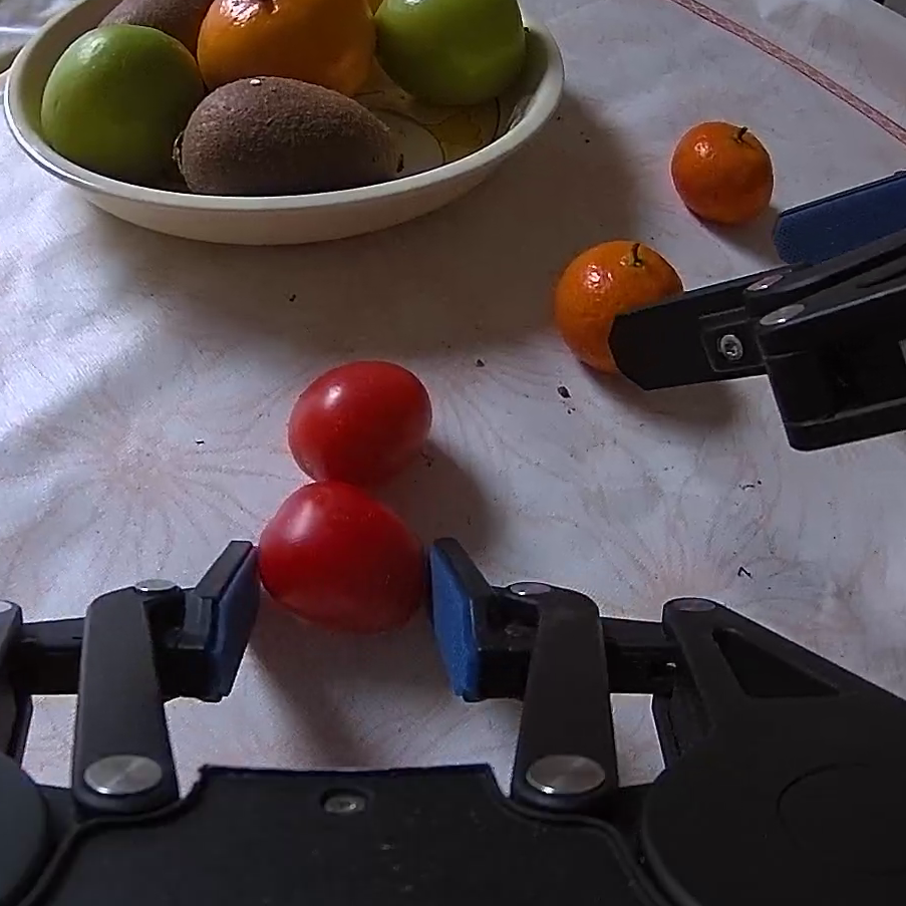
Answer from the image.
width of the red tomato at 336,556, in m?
Approx. 0.034 m.
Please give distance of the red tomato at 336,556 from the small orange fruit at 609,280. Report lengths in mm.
Approx. 101 mm.
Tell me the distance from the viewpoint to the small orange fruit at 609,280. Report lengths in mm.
Approx. 182 mm.
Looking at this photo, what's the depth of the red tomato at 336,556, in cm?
Approx. 13.7 cm.
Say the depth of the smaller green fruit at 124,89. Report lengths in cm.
Approx. 20.3 cm.
